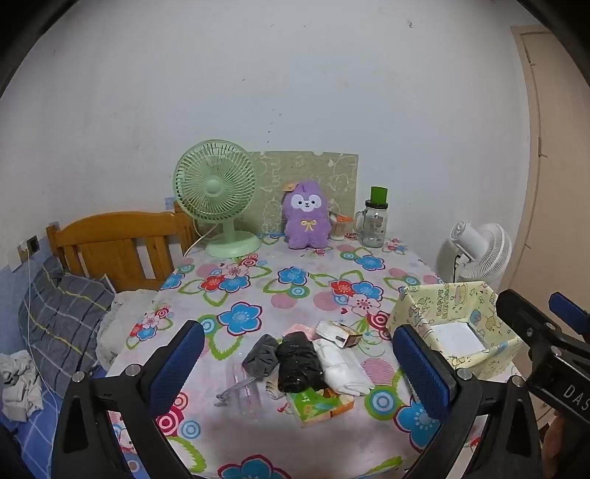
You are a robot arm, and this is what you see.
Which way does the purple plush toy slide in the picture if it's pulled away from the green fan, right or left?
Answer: right
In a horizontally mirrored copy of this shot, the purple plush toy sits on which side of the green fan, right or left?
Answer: left
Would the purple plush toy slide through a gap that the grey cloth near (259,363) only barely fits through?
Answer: no
